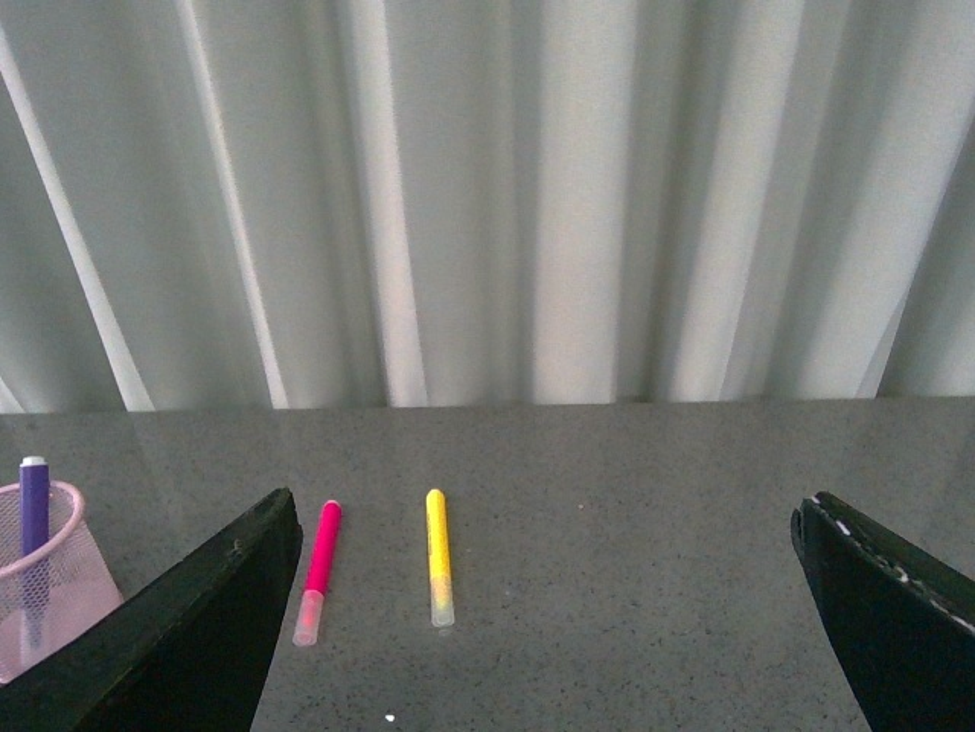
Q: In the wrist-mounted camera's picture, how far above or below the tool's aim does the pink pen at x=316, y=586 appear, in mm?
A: Down 282 mm
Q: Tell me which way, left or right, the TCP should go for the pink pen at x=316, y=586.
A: Left
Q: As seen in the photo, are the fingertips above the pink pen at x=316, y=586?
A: Yes
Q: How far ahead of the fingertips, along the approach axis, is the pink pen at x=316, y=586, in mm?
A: 225 mm
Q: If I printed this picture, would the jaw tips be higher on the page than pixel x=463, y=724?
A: Yes
